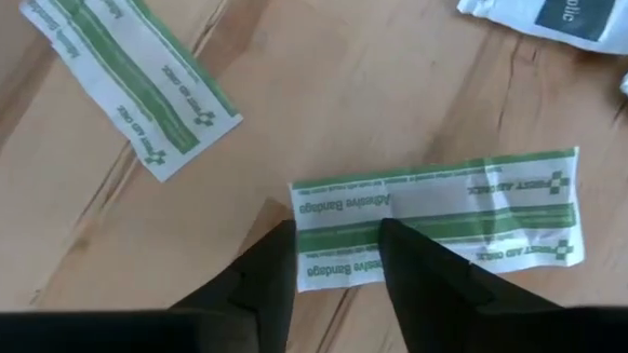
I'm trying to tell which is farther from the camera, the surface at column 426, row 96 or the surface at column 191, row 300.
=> the surface at column 426, row 96
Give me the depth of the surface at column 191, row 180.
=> roughly 3.5 inches
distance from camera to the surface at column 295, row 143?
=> roughly 3.4 inches
